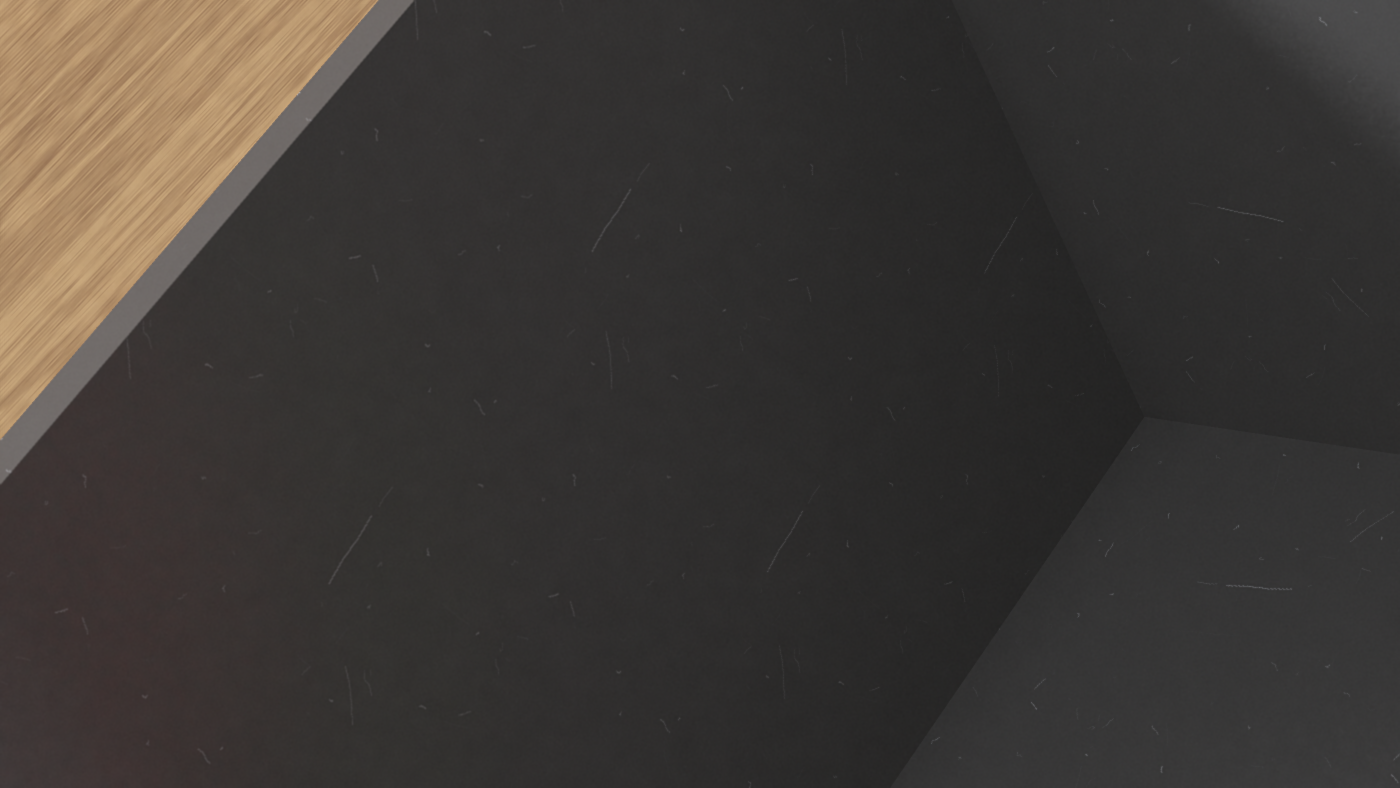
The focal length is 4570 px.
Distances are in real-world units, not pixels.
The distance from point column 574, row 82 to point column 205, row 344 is ten centimetres.
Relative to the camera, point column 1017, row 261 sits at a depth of ninety-four centimetres.
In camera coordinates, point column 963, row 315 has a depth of ninety-three centimetres.
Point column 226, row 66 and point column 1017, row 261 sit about thirty-eight centimetres from each other.
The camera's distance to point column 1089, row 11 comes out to eighty-nine centimetres.
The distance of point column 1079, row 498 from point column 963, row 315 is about six centimetres.
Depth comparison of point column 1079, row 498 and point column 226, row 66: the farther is point column 226, row 66.
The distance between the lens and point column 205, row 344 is seventy-seven centimetres.
